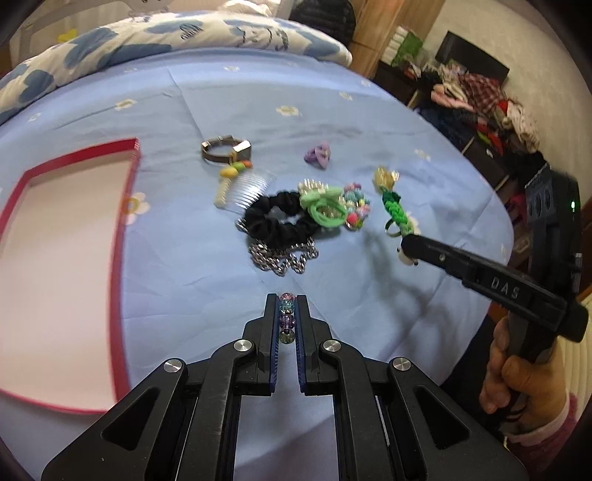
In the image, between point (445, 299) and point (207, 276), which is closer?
point (207, 276)

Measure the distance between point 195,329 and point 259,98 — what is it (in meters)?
0.441

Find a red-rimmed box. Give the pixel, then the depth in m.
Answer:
(119, 236), 0.153 m

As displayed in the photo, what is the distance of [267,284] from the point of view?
0.599 ft

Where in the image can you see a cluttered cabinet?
(481, 107)

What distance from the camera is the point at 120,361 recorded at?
0.346 feet

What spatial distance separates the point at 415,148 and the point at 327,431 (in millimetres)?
580

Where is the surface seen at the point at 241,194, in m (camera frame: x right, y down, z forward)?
(-0.047, -0.053, 0.237)

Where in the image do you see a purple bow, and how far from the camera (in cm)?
(318, 155), 29.3 cm

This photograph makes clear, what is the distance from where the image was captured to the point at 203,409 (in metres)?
0.047

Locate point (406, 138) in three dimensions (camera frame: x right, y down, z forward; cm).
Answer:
(31.4, -27.1, 48.8)

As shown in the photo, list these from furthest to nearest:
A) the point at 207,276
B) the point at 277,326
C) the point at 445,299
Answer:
the point at 445,299
the point at 207,276
the point at 277,326

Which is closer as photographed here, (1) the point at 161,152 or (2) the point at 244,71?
(1) the point at 161,152

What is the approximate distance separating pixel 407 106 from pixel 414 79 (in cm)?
26.6

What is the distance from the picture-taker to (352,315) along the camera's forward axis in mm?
178

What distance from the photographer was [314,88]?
21.02 inches

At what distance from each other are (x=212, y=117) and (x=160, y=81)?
0.863 feet

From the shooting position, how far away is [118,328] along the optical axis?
11.9 centimetres

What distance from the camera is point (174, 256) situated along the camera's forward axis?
0.579 ft

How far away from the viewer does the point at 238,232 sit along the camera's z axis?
0.681 feet

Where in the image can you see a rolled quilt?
[167,37]
